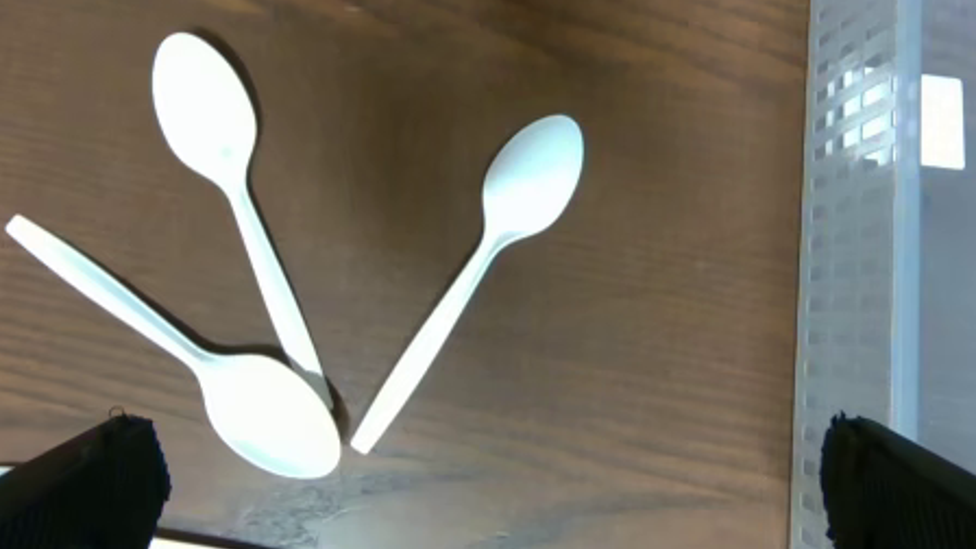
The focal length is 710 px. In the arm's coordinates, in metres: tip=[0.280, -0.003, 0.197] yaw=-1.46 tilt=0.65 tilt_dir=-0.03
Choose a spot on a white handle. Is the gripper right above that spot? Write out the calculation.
White handle: at (423, 347)
Going straight down, the gripper lands at: (429, 374)
Error right in the picture: about -0.002 m
Error up in the picture: about 0.010 m
Picture right, in the arm's axes = (cos(yaw), sin(yaw)) = (cos(-1.46), sin(-1.46)) = (0.111, -0.994)
Picture up, in the arm's axes = (-sin(yaw), cos(yaw)) = (0.994, 0.111)
Move = error right * picture right + error up * picture up = -0.002 * (0.111, -0.994) + 0.010 * (0.994, 0.111) = (0.010, 0.003) m
Target = tip + move = (0.280, -0.003) + (0.010, 0.003) = (0.290, 0.000) m
Distance to move = sqrt(0.010^2 + 0.003^2) = 0.010 m
Lined up (within 0.02 m)? 0.010 < 0.02, so yes
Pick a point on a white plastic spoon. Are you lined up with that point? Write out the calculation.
White plastic spoon: at (534, 171)
Going straight down, the gripper lands at: (429, 374)
Error right in the picture: about 0.045 m
Error up in the picture: about 0.088 m
Picture right, in the arm's axes = (cos(yaw), sin(yaw)) = (cos(-1.46), sin(-1.46)) = (0.111, -0.994)
Picture up, in the arm's axes = (-sin(yaw), cos(yaw)) = (0.994, 0.111)
Move = error right * picture right + error up * picture up = 0.045 * (0.111, -0.994) + 0.088 * (0.994, 0.111) = (0.092, -0.035) m
Target = tip + move = (0.280, -0.003) + (0.092, -0.035) = (0.372, -0.038) m
Distance to move = sqrt(0.092^2 + (-0.035)^2) = 0.098 m
Lined up (within 0.02 m)? 0.098 >= 0.02, so no
